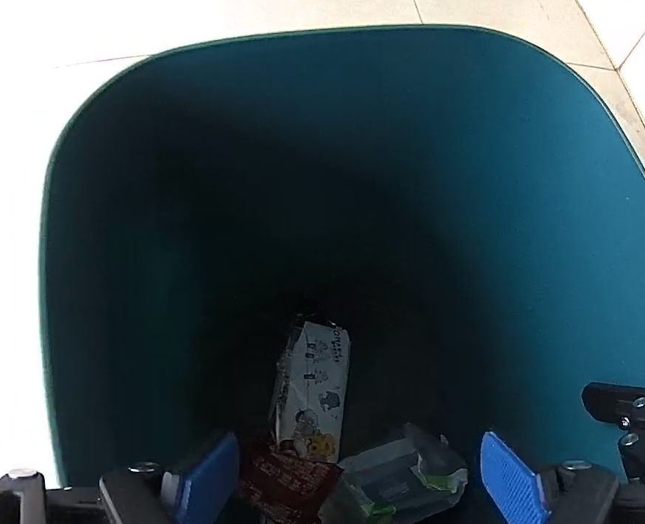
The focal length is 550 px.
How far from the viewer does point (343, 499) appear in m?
0.313

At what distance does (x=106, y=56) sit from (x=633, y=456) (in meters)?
0.601

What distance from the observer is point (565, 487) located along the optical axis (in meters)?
0.089

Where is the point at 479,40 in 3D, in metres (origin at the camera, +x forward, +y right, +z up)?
(0.206, 0.062, 0.092)

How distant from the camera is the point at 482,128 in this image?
24.1 centimetres

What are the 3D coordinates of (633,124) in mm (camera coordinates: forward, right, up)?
(580, 374, 176)

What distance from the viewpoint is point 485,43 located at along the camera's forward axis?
20.8 centimetres

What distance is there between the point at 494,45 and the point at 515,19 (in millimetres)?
524

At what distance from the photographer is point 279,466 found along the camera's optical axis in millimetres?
316

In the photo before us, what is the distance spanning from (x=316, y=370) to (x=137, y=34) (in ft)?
1.458

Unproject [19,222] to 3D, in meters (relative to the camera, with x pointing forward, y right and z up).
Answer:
(0.451, -0.280, 0.041)

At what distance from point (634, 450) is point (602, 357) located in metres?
0.077

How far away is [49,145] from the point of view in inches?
19.32

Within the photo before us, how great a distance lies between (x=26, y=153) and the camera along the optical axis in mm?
484

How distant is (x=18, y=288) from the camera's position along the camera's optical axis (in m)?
0.424

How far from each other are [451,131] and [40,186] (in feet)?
1.300

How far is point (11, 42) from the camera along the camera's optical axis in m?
0.554
